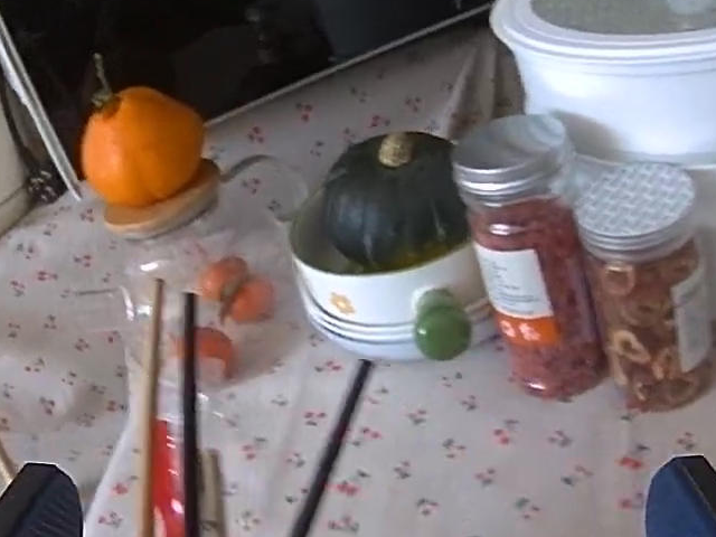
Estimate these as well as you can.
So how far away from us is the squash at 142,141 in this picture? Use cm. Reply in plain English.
In camera coordinates, the squash at 142,141 has a depth of 49.2 cm.
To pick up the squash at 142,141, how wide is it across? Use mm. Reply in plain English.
The true width of the squash at 142,141 is 77 mm.
